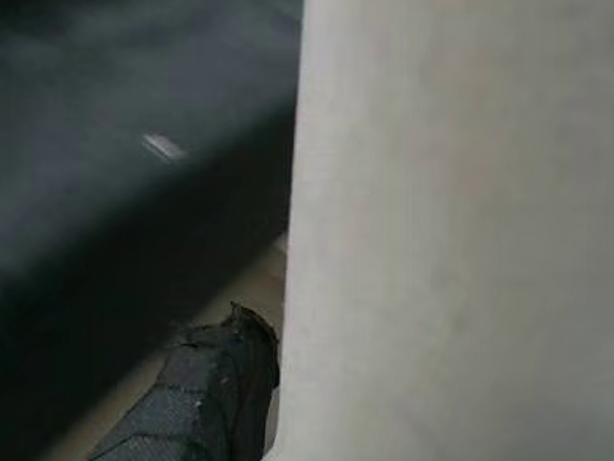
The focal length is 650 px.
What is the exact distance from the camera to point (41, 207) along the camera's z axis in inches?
8.11

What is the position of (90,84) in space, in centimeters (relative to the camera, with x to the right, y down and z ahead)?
(-8.1, -5.5, 25.3)

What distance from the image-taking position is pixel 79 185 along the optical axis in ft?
0.709

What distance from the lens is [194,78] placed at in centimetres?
27.3

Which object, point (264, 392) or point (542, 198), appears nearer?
point (542, 198)

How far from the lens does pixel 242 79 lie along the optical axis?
0.923ft

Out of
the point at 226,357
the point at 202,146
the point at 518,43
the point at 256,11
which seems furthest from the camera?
the point at 256,11

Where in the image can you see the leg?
(527, 286)

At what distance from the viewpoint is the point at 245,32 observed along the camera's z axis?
1.013 feet

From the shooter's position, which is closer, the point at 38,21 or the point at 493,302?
the point at 493,302

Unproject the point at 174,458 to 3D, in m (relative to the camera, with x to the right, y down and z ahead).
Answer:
(-0.013, 0.022, 0.063)

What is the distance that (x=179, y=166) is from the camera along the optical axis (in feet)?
0.773

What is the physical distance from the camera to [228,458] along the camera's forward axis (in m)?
0.072

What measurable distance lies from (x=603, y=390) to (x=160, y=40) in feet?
0.879

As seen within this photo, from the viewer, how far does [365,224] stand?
0.176 feet

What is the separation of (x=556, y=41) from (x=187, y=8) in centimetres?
28.7

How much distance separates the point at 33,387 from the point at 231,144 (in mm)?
112

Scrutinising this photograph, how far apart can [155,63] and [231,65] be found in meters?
0.032
